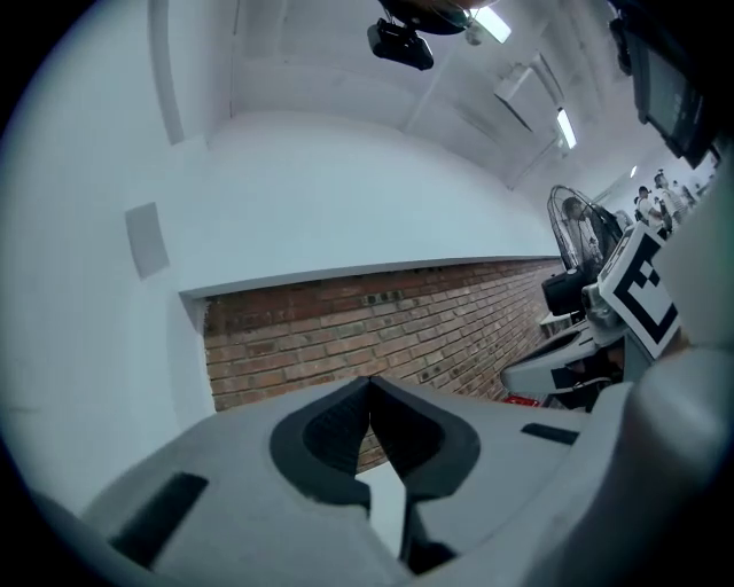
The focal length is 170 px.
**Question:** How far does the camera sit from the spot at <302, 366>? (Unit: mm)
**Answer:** Around 610 millimeters.

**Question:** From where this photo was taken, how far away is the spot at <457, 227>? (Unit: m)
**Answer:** Approximately 1.049 meters.

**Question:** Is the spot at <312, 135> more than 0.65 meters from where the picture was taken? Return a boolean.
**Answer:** true

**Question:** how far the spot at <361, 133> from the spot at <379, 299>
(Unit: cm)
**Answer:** Best guess: 148.9 centimeters.

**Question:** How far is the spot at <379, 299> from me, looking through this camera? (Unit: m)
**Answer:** That's 0.825 meters.

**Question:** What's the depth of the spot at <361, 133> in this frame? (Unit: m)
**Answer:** The depth is 1.199 meters.

